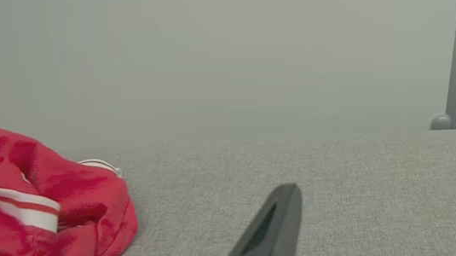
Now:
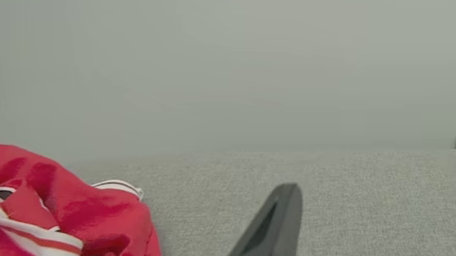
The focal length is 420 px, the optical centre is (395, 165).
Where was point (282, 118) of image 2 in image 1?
[260, 111]
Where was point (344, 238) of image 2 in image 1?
[310, 206]
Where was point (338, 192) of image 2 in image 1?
[307, 168]
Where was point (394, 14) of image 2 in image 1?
[365, 7]
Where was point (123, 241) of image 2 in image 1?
[101, 209]
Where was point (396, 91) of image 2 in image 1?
[371, 82]
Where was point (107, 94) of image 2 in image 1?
[87, 92]
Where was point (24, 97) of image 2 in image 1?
[4, 98]
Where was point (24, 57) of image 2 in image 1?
[3, 58]
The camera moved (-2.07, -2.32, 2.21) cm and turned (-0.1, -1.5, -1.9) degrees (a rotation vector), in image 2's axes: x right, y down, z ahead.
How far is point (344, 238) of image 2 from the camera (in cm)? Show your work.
Same point in image 1: (310, 206)
Lens distortion: small
Corrected for the turn = (310, 206) rotated by (0.1, 1.5, 1.9) degrees = (320, 202)
Parallax in y = 202 - 238 = -36 px
Pixels from centre = 202 - 165 = 37 px
Depth = (focal length * move down - pixels from centre * move ahead) / parallax = (420 * (-2.32) - 37 * 2.21) / (-36) = (-974.4 - 81.77) / (-36) = -1056.17 / (-36) = 29.3 cm
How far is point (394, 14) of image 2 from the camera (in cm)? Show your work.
Same point in image 1: (365, 7)
Lens distortion: small
Corrected for the turn = (365, 7) rotated by (0.1, 1.5, 1.9) degrees = (381, 6)
Parallax in x = 381 - 394 = -13 px
Pixels from centre = 381 - 395 = -14 px
Depth = (focal length * move right - pixels from centre * move ahead) / parallax = (420 * (-2.07) - (-14) * 2.21) / (-13) = (-869.4 - (-30.94)) / (-13) = -838.46 / (-13) = 64.5 cm
